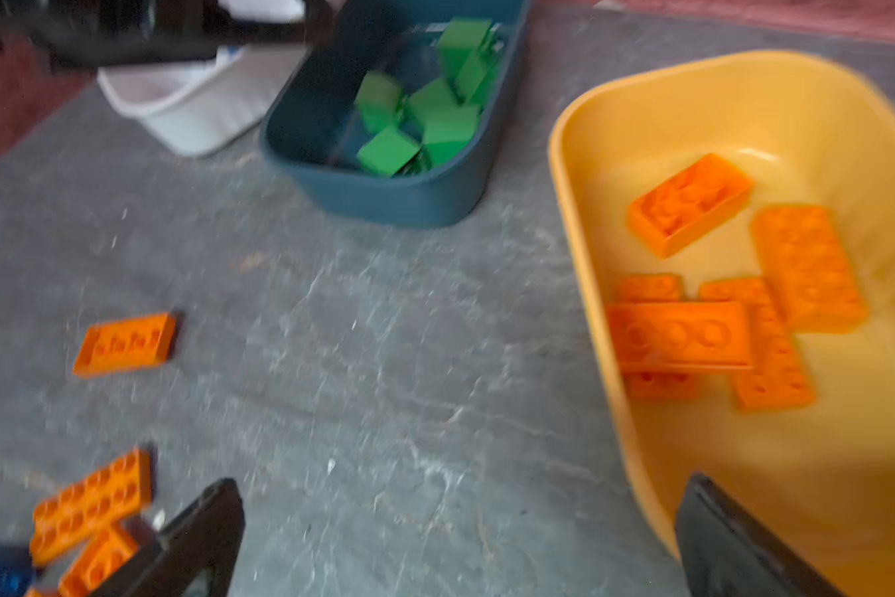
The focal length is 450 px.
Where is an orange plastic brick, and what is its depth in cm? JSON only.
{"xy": [706, 192], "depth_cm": 26.6}
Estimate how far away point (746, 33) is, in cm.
35.8
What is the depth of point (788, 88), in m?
0.257
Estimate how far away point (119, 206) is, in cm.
40.8
